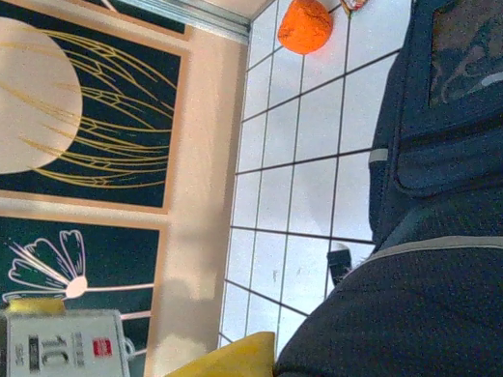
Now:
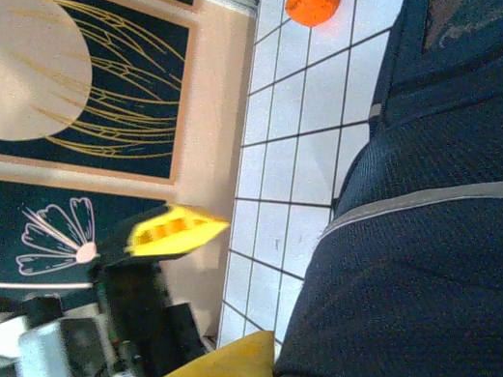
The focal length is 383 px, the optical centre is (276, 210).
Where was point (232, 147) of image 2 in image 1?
[226, 175]
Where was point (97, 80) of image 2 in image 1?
[87, 110]
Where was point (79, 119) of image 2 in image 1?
[69, 150]
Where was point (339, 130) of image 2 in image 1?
[336, 159]
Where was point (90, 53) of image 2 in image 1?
[80, 83]
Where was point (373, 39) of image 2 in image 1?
[367, 67]
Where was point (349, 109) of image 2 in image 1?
[346, 138]
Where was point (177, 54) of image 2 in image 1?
[169, 82]
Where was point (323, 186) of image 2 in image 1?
[322, 216]
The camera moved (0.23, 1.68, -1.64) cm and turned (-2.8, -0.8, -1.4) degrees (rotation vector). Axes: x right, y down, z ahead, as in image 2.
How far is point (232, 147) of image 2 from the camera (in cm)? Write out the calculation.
In image 1: (226, 175)
Lens distortion: small
Without the rotation = (226, 175) rotated by (2.8, 0.8, 1.4) degrees = (232, 155)
Parallax in y = 155 − 147 = 8 px, too small to triangulate
Depth ≈ 81.4 cm
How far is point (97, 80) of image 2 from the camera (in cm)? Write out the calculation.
In image 1: (87, 110)
Lens distortion: small
Without the rotation = (87, 110) rotated by (2.8, 0.8, 1.4) degrees = (94, 86)
Parallax in y = 86 − 80 = 6 px, too small to triangulate
Depth ≈ 69.0 cm
